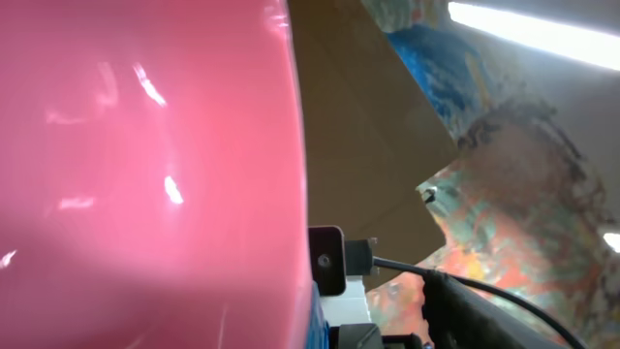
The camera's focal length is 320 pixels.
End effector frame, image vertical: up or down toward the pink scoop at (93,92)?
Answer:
up
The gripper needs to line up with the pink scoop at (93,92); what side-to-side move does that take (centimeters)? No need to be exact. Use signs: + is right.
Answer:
-10
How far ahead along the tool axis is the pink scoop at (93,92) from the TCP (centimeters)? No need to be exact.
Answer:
8
